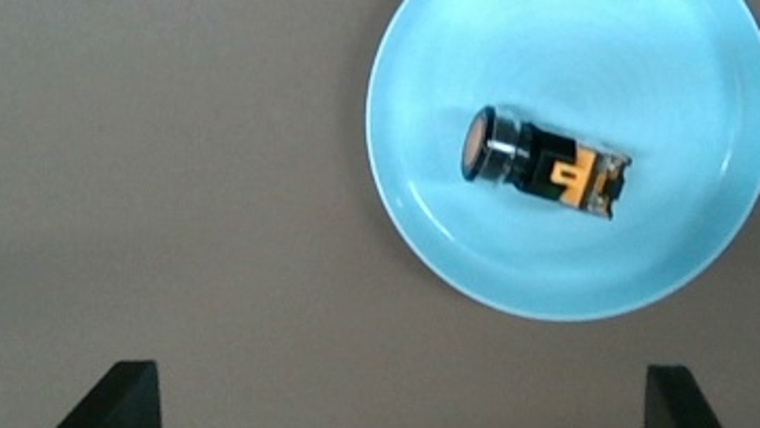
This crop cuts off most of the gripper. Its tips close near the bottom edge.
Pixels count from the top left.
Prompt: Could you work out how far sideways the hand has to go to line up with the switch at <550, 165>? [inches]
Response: 2.0 in to the right.

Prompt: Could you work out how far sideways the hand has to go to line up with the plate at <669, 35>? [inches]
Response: 4.3 in to the right.

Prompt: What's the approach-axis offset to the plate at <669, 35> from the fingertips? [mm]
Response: 227 mm.

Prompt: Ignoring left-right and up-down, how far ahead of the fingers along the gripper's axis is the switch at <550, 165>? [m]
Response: 0.192 m.

